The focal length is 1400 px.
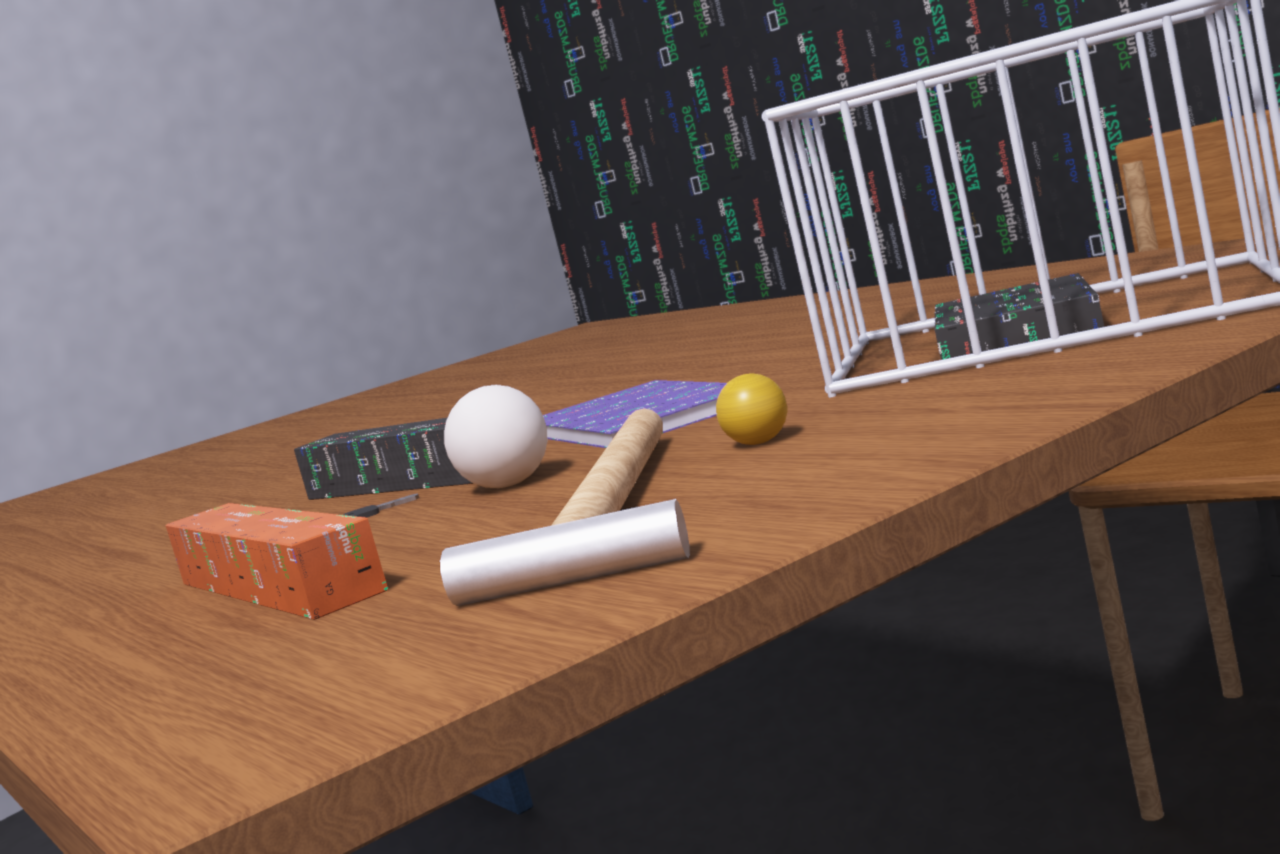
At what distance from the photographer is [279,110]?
3702 mm

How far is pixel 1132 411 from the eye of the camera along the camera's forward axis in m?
0.715

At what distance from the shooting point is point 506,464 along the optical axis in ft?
2.893

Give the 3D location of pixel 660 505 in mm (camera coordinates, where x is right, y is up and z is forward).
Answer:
(9, -35, 623)

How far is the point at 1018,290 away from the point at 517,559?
1.813 feet

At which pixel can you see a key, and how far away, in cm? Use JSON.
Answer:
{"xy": [376, 509], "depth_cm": 93.2}

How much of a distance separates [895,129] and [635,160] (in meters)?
0.870

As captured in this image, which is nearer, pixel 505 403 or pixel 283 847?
pixel 283 847

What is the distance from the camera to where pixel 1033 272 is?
133.2 cm

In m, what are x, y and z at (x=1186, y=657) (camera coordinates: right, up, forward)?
(0.899, -0.379, 2.300)

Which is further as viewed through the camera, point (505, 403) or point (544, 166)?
point (544, 166)

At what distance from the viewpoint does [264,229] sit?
3632 mm

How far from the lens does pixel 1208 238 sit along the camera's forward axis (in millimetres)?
857

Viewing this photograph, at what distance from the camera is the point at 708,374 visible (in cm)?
119.8

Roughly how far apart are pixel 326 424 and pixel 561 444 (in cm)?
62.3

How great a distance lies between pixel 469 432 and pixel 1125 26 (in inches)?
18.50

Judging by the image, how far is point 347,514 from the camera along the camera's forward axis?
937 millimetres

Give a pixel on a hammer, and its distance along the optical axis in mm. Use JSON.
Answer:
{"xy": [577, 532], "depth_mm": 624}

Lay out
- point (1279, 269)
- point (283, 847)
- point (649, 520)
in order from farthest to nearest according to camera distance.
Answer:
1. point (1279, 269)
2. point (649, 520)
3. point (283, 847)
